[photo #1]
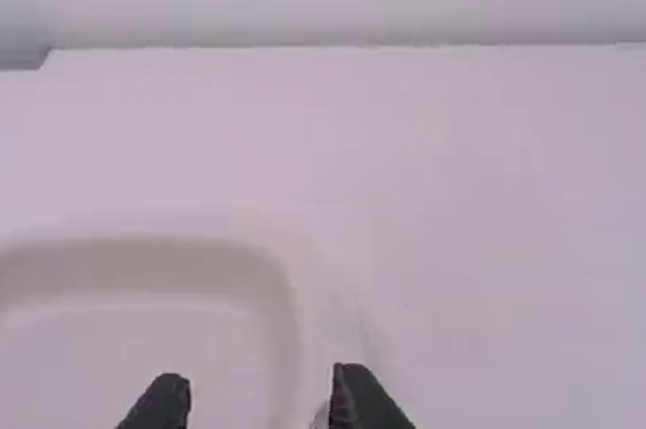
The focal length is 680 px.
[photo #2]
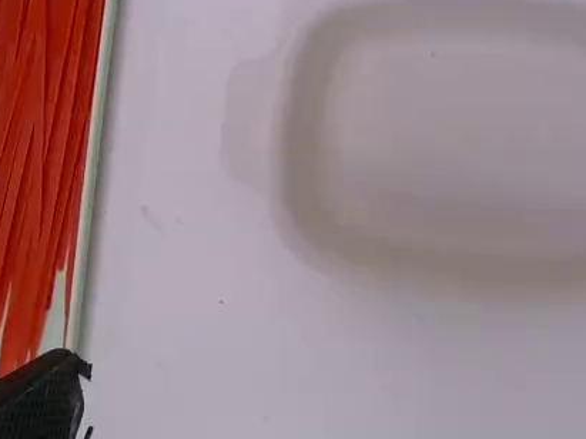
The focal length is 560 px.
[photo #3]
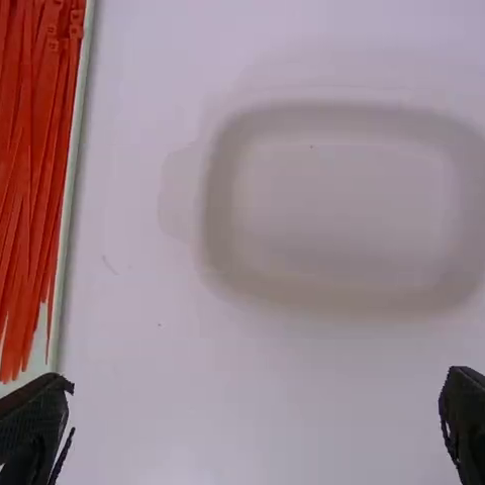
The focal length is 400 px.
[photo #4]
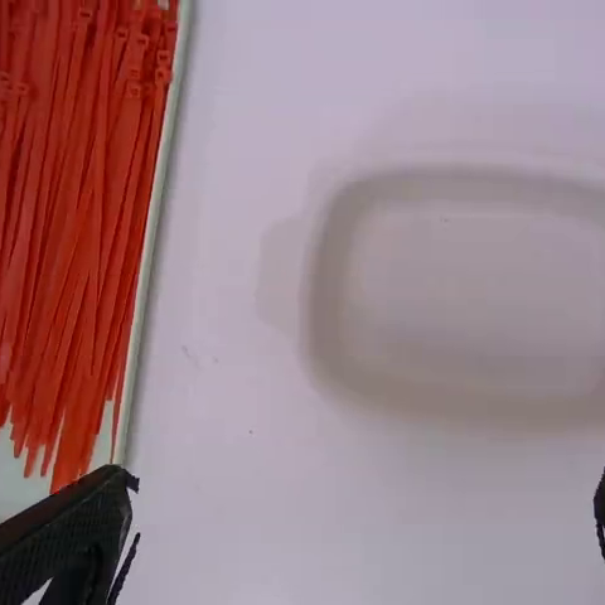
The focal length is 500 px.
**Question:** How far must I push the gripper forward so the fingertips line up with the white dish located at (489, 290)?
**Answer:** 19.3 centimetres

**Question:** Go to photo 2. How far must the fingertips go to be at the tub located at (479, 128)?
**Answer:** 20.9 centimetres

